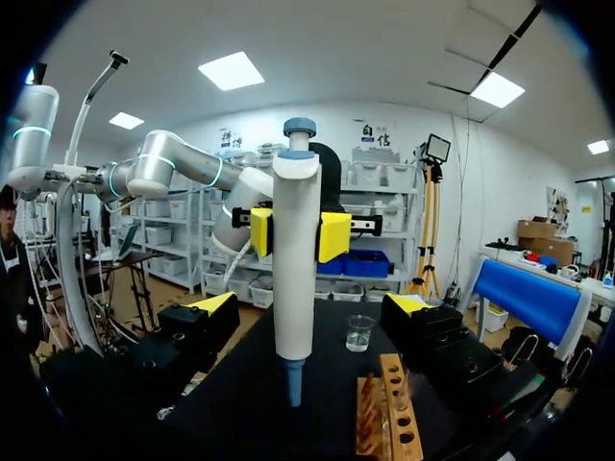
(1) Tell me the distance from the camera to point (x=421, y=239).
Solution: 1.69 m
(2) What's the distance to point (x=364, y=97) from the camera position?
Solution: 2.18 m
(3) please estimate depth for point (x=443, y=91)
Solution: 1.64 m
